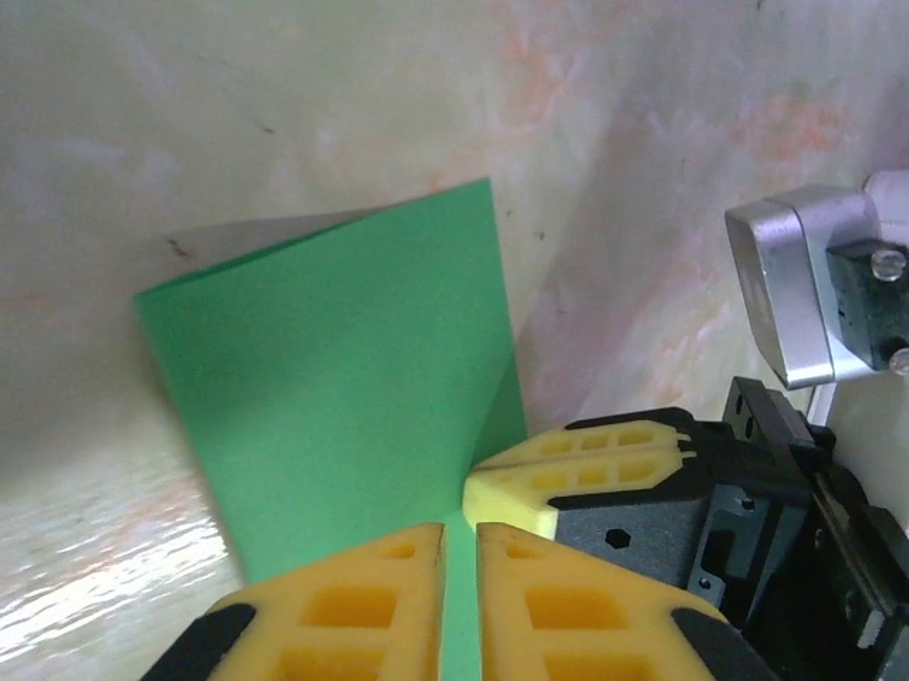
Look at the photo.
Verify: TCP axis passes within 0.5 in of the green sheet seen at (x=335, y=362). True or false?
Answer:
false
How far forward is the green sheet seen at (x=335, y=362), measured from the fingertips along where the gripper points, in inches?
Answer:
1.8
